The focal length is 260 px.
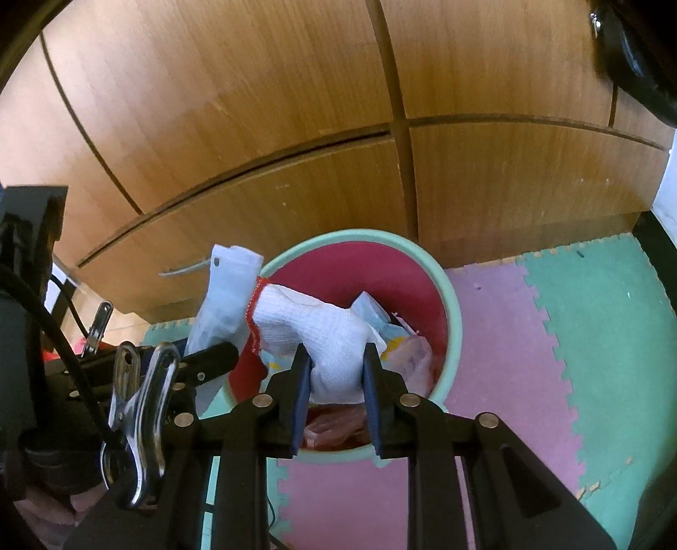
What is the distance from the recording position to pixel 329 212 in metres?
0.352

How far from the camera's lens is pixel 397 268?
29.3 centimetres

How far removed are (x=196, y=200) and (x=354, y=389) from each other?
335 millimetres

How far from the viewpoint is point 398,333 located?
31.7 cm

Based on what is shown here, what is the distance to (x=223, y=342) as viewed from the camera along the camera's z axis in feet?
0.491

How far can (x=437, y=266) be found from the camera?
231 millimetres

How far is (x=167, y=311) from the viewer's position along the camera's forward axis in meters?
0.610

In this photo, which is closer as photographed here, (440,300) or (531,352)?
(440,300)

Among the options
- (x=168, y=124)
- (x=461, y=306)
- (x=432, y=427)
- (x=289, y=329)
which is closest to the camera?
(x=432, y=427)

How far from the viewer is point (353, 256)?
12.37 inches

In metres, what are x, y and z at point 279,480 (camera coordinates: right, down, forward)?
(-0.107, 0.358, 0.364)

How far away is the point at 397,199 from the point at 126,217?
1.402 feet

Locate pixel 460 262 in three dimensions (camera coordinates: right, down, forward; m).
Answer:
(0.257, -0.044, 0.506)

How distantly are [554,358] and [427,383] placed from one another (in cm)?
33.8

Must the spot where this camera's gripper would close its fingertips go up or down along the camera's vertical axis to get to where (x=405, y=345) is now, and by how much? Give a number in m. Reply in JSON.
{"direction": "down", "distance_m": 0.026}

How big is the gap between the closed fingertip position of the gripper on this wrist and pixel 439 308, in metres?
0.139

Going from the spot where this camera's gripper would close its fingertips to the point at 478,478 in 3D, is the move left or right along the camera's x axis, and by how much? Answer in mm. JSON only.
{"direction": "right", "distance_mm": 37}

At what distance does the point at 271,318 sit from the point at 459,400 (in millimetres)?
390

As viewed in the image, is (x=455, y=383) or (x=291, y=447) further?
(x=455, y=383)

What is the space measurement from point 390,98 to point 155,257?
0.460 metres

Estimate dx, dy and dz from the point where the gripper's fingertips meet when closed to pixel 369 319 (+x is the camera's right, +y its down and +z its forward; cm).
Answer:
(4.0, 1.1, 21.0)

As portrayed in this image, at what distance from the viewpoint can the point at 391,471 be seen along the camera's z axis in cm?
33.4

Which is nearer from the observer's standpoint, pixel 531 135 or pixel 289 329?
pixel 289 329

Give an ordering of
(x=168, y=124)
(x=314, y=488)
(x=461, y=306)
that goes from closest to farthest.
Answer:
(x=168, y=124) → (x=314, y=488) → (x=461, y=306)

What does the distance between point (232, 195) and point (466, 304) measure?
1.490 ft

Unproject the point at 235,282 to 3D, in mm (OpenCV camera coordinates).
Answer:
(-62, 0, 150)

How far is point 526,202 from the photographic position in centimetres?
33.9
